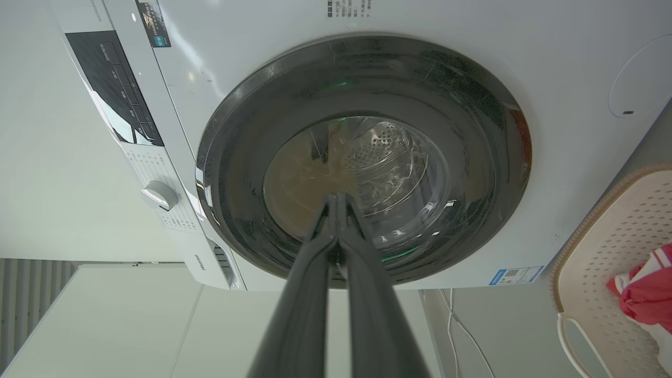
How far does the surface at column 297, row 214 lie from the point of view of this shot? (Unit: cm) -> Roughly 49 centimetres from the viewpoint.
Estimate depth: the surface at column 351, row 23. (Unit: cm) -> 28 centimetres or so.
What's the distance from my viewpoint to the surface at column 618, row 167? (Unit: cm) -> The camera is 42 centimetres from the surface at column 618, row 167.
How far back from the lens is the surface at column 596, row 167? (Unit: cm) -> About 42 centimetres.
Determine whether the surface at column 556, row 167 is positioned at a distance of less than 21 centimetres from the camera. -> no
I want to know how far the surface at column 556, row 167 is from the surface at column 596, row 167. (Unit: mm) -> Around 76 millimetres, point to point.
